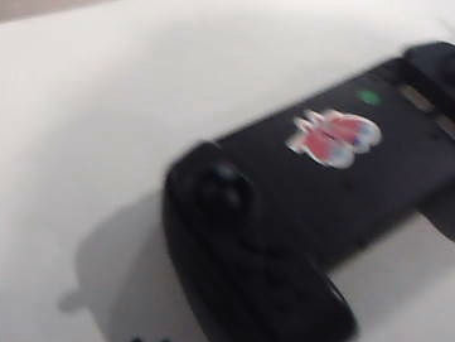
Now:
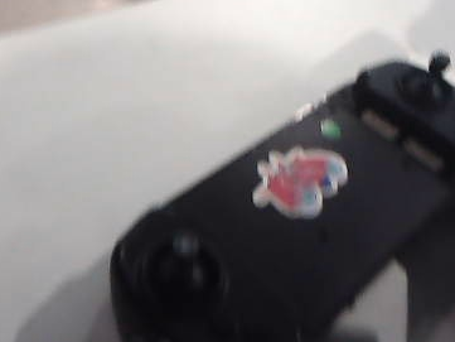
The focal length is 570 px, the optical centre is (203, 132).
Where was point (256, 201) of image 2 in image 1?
[293, 148]
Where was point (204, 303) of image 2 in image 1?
[240, 220]
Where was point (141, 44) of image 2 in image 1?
[193, 18]
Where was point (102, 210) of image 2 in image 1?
[156, 154]
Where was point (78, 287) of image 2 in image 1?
[134, 214]
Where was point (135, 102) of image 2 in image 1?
[186, 67]
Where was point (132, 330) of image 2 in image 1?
[179, 242]
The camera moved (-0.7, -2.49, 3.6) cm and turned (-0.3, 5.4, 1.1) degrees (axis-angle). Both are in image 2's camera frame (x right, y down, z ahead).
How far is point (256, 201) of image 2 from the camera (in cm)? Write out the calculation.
Match in image 1: (293, 148)
Lens distortion: small
Without the rotation = (293, 148) rotated by (0.3, -5.4, -1.1) degrees = (239, 144)
Shift in y = 144 − 201 = -57 px
Pixels from centre = 144 − 132 = 12 px
Depth = (focal length × move down − pixels from centre × move ahead) ÷ shift = (570 × (-2.49) − 12 × 3.6) ÷ (-57) = (-1419.3 − 43.2) ÷ (-57) = -1462.5 ÷ (-57) = 25.7 cm
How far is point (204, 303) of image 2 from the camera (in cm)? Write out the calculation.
Match in image 1: (240, 220)
Lens distortion: small
Without the rotation = (240, 220) rotated by (0.3, -5.4, -1.1) degrees = (188, 217)
Shift in y = 217 − 303 = -86 px
Pixels from centre = 217 − 132 = 85 px
Depth = (focal length × move down − pixels from centre × move ahead) ÷ shift = (570 × (-2.49) − 85 × 3.6) ÷ (-86) = (-1419.3 − 306) ÷ (-86) = -1725.3 ÷ (-86) = 20.1 cm
